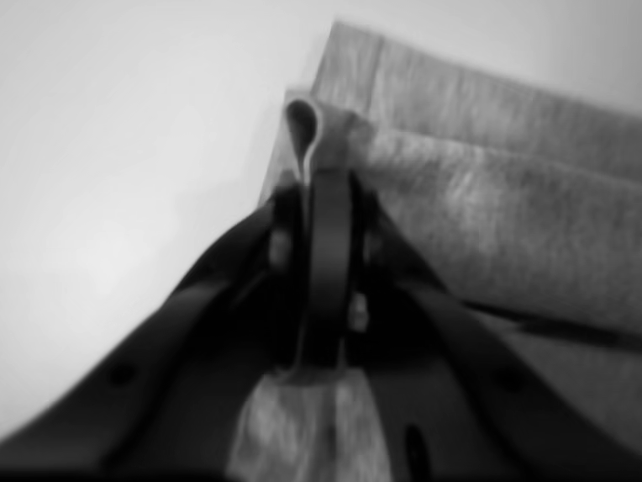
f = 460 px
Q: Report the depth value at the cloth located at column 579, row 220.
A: 152 millimetres
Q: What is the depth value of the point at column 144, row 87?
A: 182 millimetres
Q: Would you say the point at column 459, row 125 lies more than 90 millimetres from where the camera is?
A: Yes
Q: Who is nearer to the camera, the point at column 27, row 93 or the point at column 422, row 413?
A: The point at column 422, row 413
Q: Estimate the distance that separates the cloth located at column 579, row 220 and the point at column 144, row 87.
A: 169 millimetres
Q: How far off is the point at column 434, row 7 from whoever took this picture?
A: 176 millimetres
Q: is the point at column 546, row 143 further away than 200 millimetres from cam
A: No
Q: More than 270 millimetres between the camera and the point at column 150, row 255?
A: No
